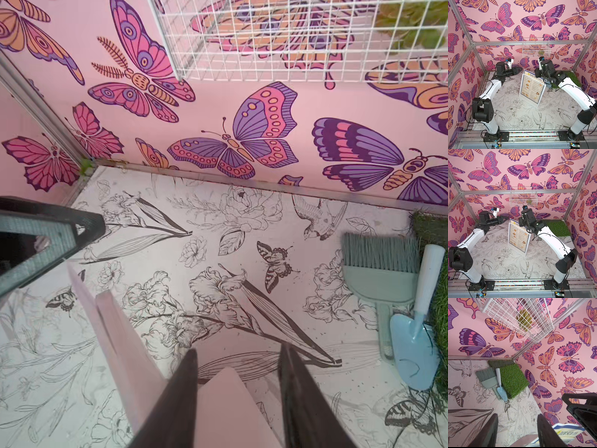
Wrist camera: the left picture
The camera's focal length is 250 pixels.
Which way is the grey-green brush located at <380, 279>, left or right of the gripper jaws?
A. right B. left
A
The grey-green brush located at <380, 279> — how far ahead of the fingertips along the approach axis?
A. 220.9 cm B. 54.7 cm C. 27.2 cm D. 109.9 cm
C
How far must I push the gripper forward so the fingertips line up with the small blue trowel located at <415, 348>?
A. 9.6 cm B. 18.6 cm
B
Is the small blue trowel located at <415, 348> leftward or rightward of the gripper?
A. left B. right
B
